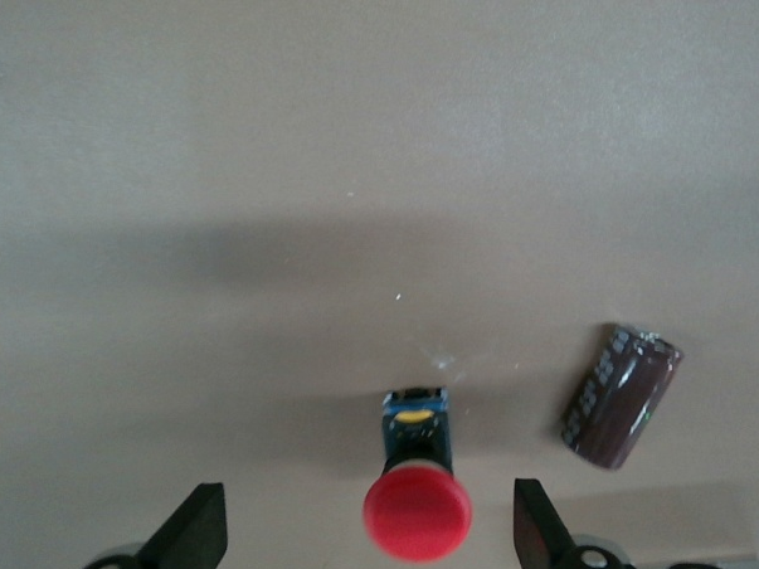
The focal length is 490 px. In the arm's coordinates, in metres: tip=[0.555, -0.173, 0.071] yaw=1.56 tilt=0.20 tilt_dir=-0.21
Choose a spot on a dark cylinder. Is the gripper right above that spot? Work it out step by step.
Dark cylinder: at (622, 397)
Going straight down, the gripper lands at: (374, 479)
Error right in the image ≈ 0.103 m
Error up in the image ≈ 0.008 m
Image right, in the arm's axes = (cos(yaw), sin(yaw)) = (cos(1.56), sin(1.56)) = (0.011, 1.000)
Image up, in the arm's axes = (-sin(yaw), cos(yaw)) = (-1.000, 0.011)
Move = error right × image right + error up × image up = 0.103 × (0.011, 1.000) + 0.008 × (-1.000, 0.011) = (-0.007, 0.103) m
New position = tip + move = (0.555, -0.173) + (-0.007, 0.103) = (0.548, -0.070) m
Distance to move = √((-0.007)² + 0.103²) = 0.103 m
Lined up (within 0.02 m)? 0.103 ≥ 0.02, so no
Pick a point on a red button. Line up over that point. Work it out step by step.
Red button: at (418, 514)
Going straight down, the gripper lands at: (374, 479)
Error right in the image ≈ 0.015 m
Error up in the image ≈ -0.011 m
Image right, in the arm's axes = (cos(yaw), sin(yaw)) = (cos(1.56), sin(1.56)) = (0.011, 1.000)
Image up, in the arm's axes = (-sin(yaw), cos(yaw)) = (-1.000, 0.011)
Move = error right × image right + error up × image up = 0.015 × (0.011, 1.000) + (-0.011) × (-1.000, 0.011) = (0.011, 0.015) m
New position = tip + move = (0.555, -0.173) + (0.011, 0.015) = (0.566, -0.158) m
Distance to move = √(0.011² + 0.015²) = 0.019 m
Lined up before the move (within 0.02 m)? 0.019 < 0.02, so yes
